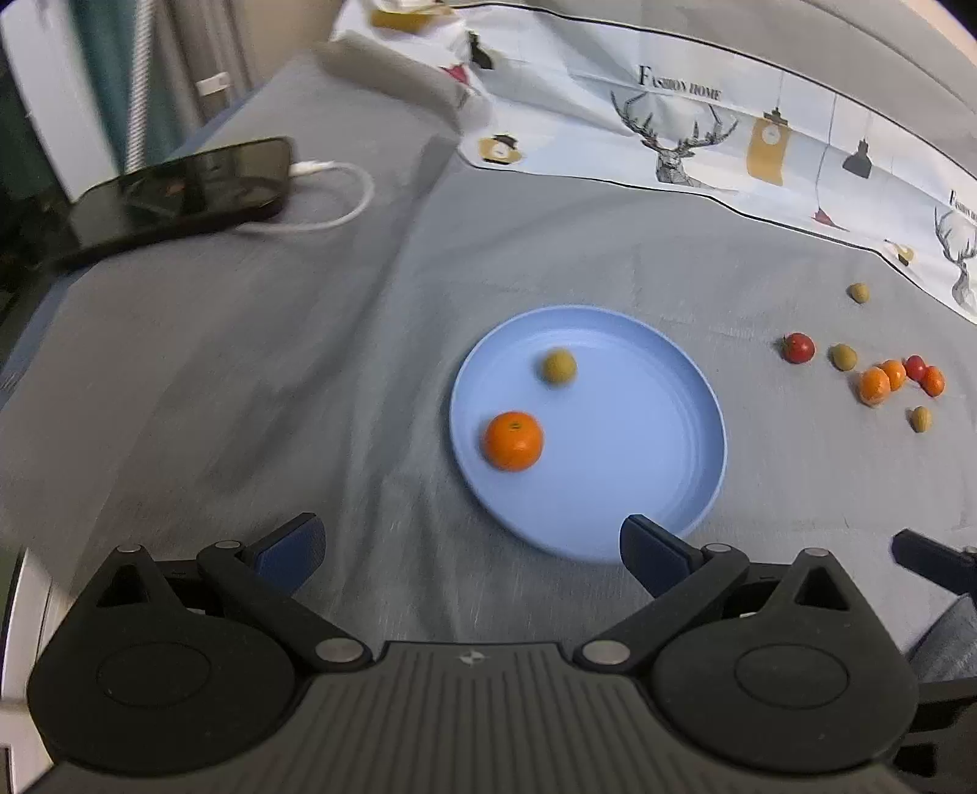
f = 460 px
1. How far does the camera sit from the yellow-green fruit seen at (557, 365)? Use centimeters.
About 32.6 centimeters from the camera.
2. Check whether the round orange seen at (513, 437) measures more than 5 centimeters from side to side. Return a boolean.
false
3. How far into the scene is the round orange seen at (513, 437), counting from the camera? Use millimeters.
Close to 281 millimeters.
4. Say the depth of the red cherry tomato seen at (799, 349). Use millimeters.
About 348 millimeters from the camera.
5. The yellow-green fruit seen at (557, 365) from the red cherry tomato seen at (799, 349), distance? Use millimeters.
Approximately 247 millimeters.
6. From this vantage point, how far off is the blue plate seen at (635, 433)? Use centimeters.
The camera is 31.2 centimeters from the blue plate seen at (635, 433).
